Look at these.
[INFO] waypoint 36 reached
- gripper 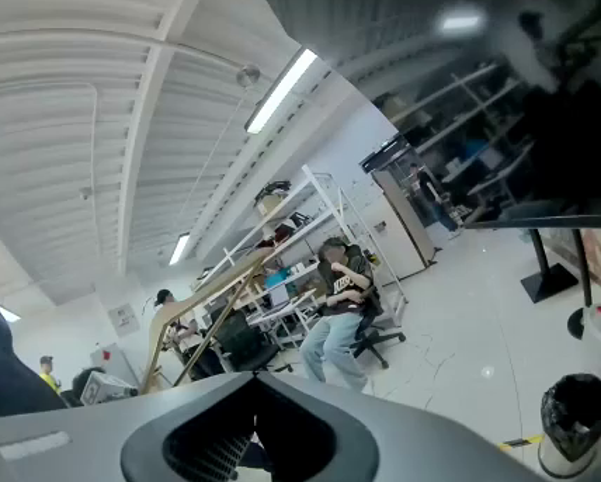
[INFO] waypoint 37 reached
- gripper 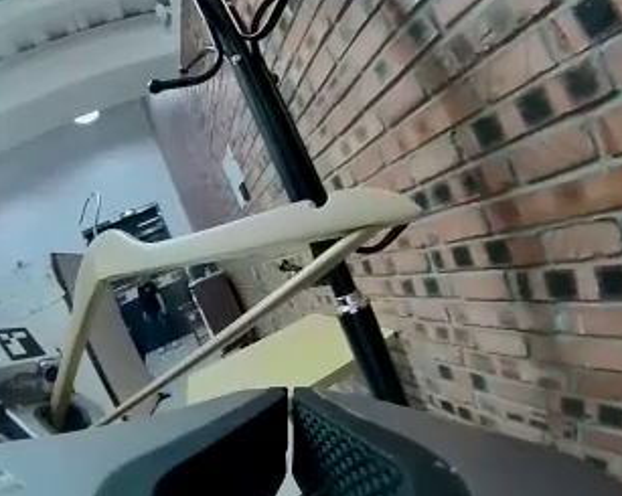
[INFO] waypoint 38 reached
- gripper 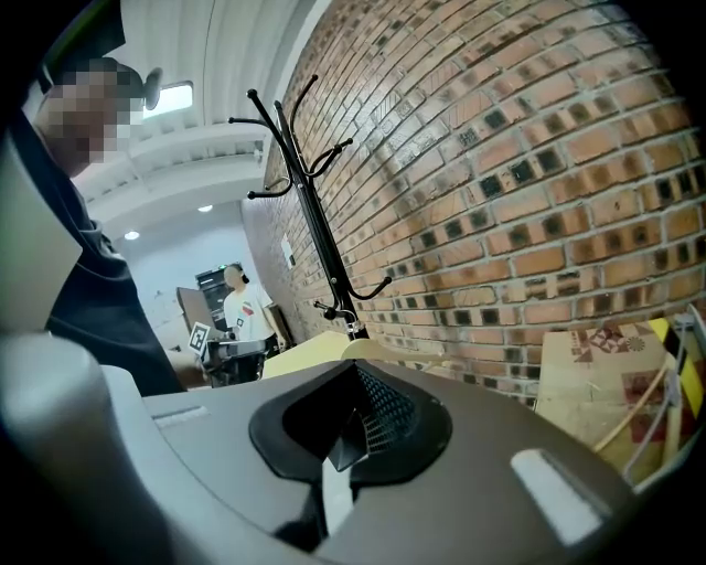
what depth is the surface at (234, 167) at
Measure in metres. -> 1.39 m
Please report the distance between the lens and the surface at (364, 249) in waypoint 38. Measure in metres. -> 0.67 m
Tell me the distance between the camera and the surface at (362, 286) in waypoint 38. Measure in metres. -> 0.76 m
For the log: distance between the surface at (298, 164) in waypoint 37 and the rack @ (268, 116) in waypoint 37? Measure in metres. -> 0.08 m
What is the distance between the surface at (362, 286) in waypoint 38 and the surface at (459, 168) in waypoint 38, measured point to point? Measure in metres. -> 0.58 m
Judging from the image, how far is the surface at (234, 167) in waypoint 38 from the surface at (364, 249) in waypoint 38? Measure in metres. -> 1.93 m
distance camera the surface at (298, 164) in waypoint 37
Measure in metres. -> 0.39 m
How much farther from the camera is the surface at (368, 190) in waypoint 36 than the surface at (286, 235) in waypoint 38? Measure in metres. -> 2.08 m
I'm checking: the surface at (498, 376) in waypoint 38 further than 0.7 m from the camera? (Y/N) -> N
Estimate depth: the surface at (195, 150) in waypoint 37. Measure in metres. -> 2.33 m
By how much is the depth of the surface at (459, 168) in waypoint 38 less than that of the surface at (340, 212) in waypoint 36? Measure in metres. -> 1.98 m
